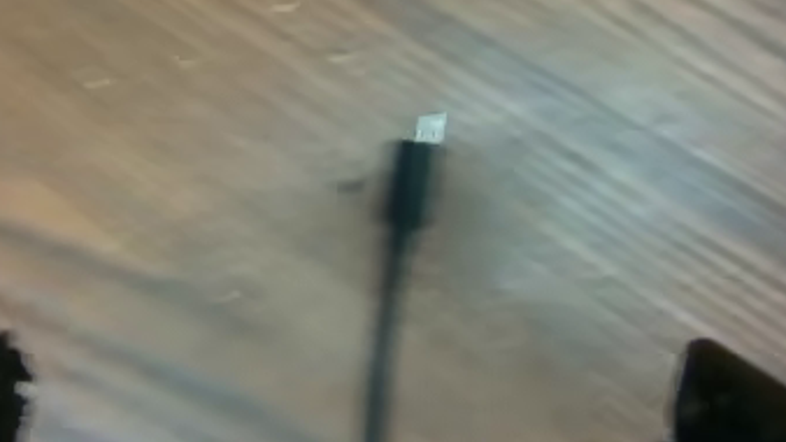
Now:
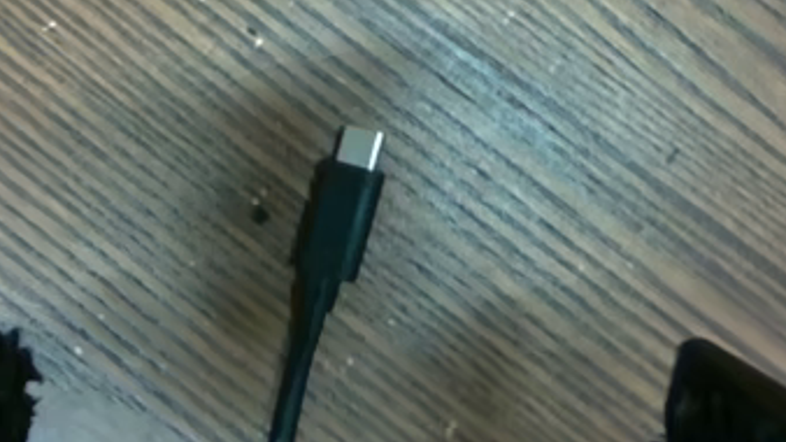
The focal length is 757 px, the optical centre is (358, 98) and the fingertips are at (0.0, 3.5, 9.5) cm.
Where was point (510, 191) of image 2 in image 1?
[543, 154]
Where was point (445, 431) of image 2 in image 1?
[510, 345]
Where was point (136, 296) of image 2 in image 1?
[262, 256]
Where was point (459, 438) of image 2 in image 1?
[521, 350]
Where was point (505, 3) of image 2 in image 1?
[525, 11]
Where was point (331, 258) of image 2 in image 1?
[408, 216]
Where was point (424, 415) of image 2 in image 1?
[492, 332]
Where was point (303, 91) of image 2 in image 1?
[375, 93]
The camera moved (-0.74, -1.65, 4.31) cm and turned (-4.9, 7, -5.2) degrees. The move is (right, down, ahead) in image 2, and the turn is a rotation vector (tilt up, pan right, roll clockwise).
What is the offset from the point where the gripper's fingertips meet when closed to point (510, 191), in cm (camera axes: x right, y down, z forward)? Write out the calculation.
Match in image 1: (543, 154)
Lens distortion: small
Corrected for the turn = (543, 154) rotated by (4.9, -7, 5.2) degrees = (444, 101)
Shift in y = 101 - 191 = -90 px
Pixels from centre = 101 - 98 = 3 px
Depth = (focal length * move down - pixels from centre * move ahead) / shift = (757 * (-1.65) - 3 * 4.31) / (-90) = (-1249.05 - 12.93) / (-90) = -1261.98 / (-90) = 14.0 cm
Right of the camera = (x - centre x) * depth / focal length = (510 - 358) * 14.0 / 757 = 2.8 cm
Down from the camera = (y - centre y) * depth / focal length = (191 - 98) * 14.0 / 757 = 1.7 cm
Offset = (right, down, depth) - fingertips = (2.8, 1.7, 14.0) - (0.0, 3.5, 9.5) = (2.8, -1.8, 4.5) cm
Would closing now pinch that exact spot? no
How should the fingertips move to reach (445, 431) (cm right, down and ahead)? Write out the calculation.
Match in image 1: (510, 345)
Lens distortion: small
Corrected for the turn = (510, 345) rotated by (4.9, -7, 5.2) degrees = (394, 280)
Shift in y = 280 - 431 = -151 px
Pixels from centre = 280 - 98 = 182 px
Depth = (focal length * move down - pixels from centre * move ahead) / shift = (757 * (-1.65) - 182 * 4.31) / (-151) = (-1249.05 - 784.42) / (-151) = -2033.47 / (-151) = 13.5 cm
Right of the camera = (x - centre x) * depth / focal length = (445 - 358) * 13.5 / 757 = 1.6 cm
Down from the camera = (y - centre y) * depth / focal length = (431 - 98) * 13.5 / 757 = 5.9 cm
Offset = (right, down, depth) - fingertips = (1.6, 5.9, 13.5) - (0.0, 3.5, 9.5) = (1.6, 2.4, 4.0) cm
Would closing now pinch that exact spot? no
